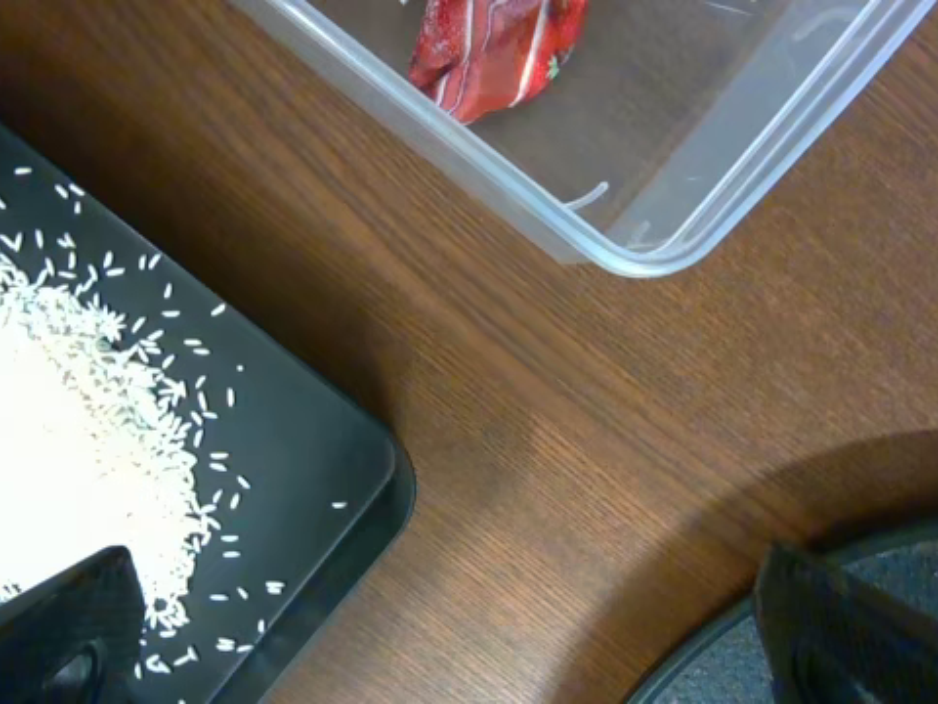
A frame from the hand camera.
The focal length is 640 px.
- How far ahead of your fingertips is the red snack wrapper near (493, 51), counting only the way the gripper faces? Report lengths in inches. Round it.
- 7 inches
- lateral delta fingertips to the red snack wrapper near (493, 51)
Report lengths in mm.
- 14 millimetres to the right
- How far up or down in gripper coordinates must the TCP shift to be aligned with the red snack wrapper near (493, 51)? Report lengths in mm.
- 70 millimetres up
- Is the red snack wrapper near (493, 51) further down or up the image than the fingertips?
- up
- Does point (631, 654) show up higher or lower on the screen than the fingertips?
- lower
